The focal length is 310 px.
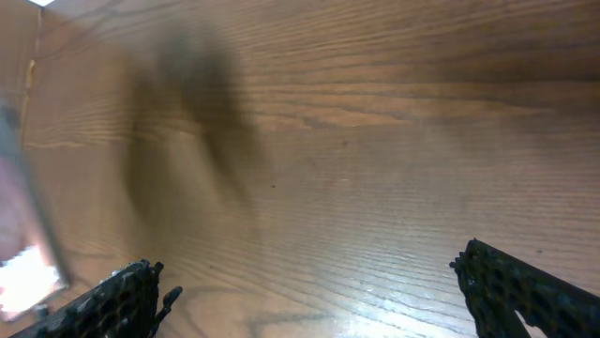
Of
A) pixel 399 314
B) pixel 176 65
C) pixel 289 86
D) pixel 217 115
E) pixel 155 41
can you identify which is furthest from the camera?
pixel 155 41

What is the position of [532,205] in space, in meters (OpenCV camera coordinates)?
(0.170, 0.027, 0.218)

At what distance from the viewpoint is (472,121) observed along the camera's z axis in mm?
244

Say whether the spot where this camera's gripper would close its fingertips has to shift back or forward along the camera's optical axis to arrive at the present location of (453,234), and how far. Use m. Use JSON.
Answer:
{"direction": "forward", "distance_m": 0.146}

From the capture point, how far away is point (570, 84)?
0.707ft

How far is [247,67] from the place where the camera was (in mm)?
372

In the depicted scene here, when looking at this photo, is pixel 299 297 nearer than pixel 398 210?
No

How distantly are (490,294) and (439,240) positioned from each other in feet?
0.60

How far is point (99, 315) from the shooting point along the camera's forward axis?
0.07 m

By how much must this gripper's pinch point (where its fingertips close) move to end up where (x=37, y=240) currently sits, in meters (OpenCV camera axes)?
(-0.168, 0.013, 0.100)

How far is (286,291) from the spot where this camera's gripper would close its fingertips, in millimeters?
234

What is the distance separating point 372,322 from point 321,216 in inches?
4.07

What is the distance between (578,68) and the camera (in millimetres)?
214

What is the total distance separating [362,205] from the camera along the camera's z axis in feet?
0.92

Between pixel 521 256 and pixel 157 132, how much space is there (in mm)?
446

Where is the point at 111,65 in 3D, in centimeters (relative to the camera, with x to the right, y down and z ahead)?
(-32.9, -18.1, 53.3)

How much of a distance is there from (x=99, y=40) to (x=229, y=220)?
1.526 ft

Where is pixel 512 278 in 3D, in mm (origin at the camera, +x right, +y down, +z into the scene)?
(52, 27, 73)

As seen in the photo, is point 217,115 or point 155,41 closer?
point 217,115

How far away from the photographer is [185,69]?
1.410ft

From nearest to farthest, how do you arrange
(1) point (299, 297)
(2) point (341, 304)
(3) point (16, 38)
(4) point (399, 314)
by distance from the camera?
1. (4) point (399, 314)
2. (2) point (341, 304)
3. (1) point (299, 297)
4. (3) point (16, 38)

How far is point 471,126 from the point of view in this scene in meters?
0.24

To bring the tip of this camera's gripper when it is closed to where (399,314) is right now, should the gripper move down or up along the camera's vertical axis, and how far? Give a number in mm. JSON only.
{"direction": "down", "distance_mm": 88}

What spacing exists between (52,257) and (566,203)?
1.139ft

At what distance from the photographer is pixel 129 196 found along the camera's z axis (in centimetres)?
46.1

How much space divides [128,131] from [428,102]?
1.445 ft

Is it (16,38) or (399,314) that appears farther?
(16,38)
